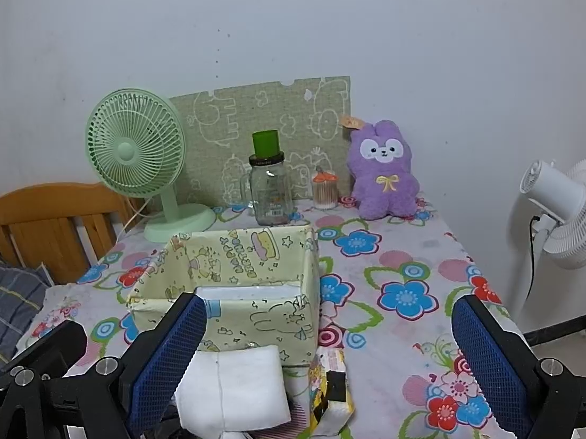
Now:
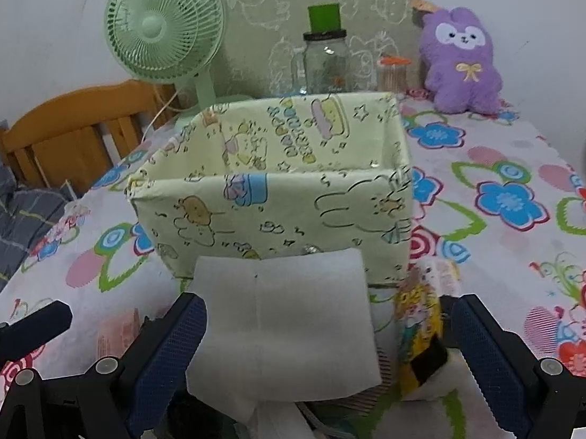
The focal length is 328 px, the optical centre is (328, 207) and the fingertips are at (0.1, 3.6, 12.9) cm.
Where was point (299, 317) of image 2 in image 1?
[243, 384]
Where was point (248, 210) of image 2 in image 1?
[209, 321]
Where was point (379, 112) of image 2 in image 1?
[301, 241]
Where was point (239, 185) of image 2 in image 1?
[202, 306]
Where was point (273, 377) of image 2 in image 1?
[229, 416]
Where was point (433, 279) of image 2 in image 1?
[324, 362]
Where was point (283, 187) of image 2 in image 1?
[229, 309]
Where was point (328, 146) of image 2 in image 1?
[265, 266]
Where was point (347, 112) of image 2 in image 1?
[277, 242]
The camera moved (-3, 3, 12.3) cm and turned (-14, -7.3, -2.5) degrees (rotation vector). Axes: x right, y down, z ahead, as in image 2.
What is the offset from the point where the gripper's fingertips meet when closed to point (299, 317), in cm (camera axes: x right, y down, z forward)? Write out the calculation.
In image 1: (243, 384)
Lens distortion: too large to triangulate
Depth ≈ 13.9 cm
Right of the camera ≈ -1.3 cm
Down from the camera ≈ 4.9 cm
From the fingertips = (right, down, depth) - fingertips = (-1.3, 4.9, 13.9) - (0.1, 3.6, 12.9) = (-1.4, 1.3, 1.0) cm
If I closed now, would that point be between the fingertips? maybe
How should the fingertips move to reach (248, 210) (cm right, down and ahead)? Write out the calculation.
In image 1: (209, 321)
Lens distortion: too large to triangulate
Depth ≈ 19.8 cm
Right of the camera = (x - centre x) * depth / focal length = (248 - 328) * 19.8 / 328 = -4.8 cm
Down from the camera = (y - centre y) * depth / focal length = (210 - 207) * 19.8 / 328 = 0.2 cm
From the fingertips = (right, down, depth) - fingertips = (-4.8, 0.2, 19.8) - (0.1, 3.6, 12.9) = (-4.9, -3.4, 6.9) cm
If I closed now, would that point be between the fingertips? no
